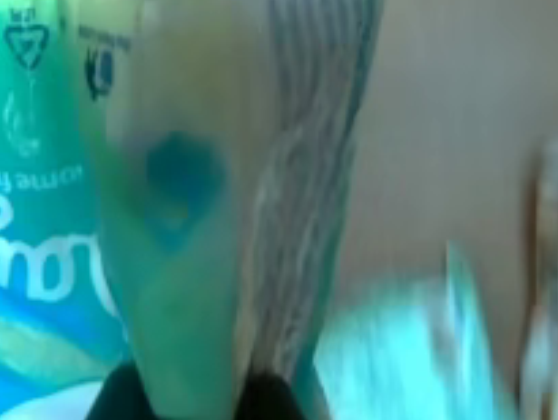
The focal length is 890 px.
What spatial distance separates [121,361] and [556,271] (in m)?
0.288

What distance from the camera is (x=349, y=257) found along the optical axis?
38.0cm

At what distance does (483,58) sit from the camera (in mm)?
375

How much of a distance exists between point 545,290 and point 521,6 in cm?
11.7

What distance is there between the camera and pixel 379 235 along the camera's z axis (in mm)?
379

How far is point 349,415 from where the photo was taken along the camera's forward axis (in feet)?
1.176

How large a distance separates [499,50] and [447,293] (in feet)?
0.340

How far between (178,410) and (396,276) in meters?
0.305

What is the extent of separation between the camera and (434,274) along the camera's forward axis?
1.243 feet

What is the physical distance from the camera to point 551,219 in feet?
1.175

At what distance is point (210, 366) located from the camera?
8.0 cm

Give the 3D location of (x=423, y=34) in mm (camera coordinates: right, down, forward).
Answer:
(61, -75, 375)

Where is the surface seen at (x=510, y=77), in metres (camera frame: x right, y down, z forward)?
(0.097, -0.056, 0.375)

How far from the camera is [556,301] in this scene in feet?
1.170

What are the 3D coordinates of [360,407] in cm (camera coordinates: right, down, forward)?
(3.1, 7.6, 35.9)

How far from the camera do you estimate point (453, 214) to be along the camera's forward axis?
0.378m
